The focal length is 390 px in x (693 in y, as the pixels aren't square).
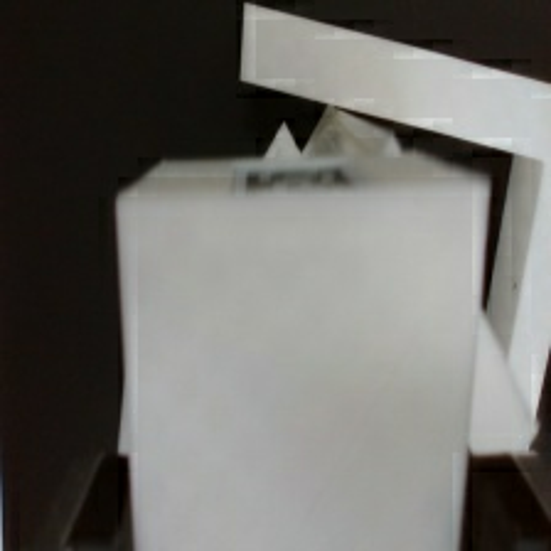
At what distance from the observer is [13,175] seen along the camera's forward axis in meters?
0.24

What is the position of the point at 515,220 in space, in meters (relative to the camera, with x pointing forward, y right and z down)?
(0.213, 0.129, -0.016)

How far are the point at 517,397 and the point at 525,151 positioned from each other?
75mm

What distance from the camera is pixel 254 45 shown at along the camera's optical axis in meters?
0.19

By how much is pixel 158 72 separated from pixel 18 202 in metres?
0.10

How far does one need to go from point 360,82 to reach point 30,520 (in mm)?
279

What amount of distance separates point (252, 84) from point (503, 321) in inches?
6.24

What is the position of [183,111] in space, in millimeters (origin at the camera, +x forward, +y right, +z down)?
(226, -56, -52)

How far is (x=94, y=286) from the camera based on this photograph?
24.7cm

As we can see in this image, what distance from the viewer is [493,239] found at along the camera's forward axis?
0.23 meters

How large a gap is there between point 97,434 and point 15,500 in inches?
2.82

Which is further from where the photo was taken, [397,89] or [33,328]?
[33,328]

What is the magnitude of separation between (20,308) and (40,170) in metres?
0.06

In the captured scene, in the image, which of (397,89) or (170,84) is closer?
(397,89)

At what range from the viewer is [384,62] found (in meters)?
0.19

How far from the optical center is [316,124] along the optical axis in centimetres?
22.3

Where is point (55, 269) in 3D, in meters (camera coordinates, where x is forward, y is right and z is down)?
(0.246, -0.141, -0.001)

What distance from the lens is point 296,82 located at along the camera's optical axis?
0.633 feet

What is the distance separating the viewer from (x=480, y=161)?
8.67 inches

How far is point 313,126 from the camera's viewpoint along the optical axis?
0.22m
